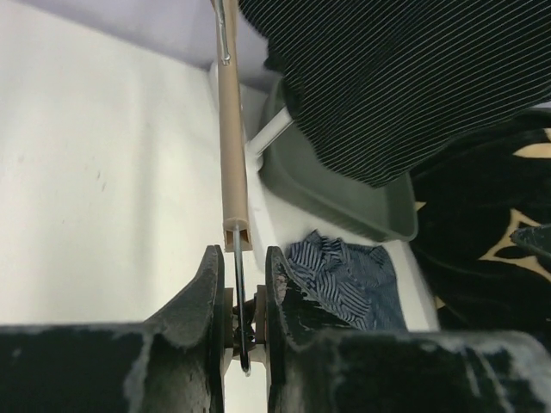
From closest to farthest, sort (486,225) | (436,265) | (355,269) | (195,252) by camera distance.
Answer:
(195,252) < (355,269) < (486,225) < (436,265)

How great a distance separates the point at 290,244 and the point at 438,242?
1.052 feet

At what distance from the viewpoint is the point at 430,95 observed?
325 millimetres

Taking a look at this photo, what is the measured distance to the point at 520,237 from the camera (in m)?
0.42

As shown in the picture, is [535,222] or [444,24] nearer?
[444,24]

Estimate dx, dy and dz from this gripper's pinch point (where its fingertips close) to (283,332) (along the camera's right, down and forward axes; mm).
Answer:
(12, 5, -78)

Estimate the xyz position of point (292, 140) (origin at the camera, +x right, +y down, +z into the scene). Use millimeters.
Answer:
(30, -121, 688)

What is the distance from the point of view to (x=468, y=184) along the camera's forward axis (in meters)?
0.71

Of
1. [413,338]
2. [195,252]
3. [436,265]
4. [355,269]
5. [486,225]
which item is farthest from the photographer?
[436,265]

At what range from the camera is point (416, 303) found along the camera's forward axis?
2.350ft

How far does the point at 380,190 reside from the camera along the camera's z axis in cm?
80.1

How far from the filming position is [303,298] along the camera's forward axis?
94 mm

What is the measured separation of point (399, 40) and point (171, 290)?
344 millimetres

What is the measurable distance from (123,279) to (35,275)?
8.4 centimetres

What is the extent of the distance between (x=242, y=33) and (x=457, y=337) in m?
0.63

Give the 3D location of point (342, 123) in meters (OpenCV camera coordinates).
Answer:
(0.066, -0.084, 0.379)

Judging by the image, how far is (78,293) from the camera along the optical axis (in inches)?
14.18

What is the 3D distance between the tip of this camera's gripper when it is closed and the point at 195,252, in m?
0.33

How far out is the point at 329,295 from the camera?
0.54 meters

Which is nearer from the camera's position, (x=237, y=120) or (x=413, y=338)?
(x=413, y=338)

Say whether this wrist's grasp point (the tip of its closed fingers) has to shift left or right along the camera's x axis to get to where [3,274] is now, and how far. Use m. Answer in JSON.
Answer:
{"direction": "left", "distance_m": 0.241}

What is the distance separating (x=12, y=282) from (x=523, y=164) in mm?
780

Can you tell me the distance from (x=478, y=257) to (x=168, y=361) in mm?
729

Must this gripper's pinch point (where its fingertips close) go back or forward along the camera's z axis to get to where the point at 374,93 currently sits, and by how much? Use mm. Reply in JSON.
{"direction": "forward", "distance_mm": 200}

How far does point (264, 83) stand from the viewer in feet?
2.26

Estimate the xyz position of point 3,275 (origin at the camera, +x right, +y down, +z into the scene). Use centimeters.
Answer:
(-25.1, 6.4, 32.6)
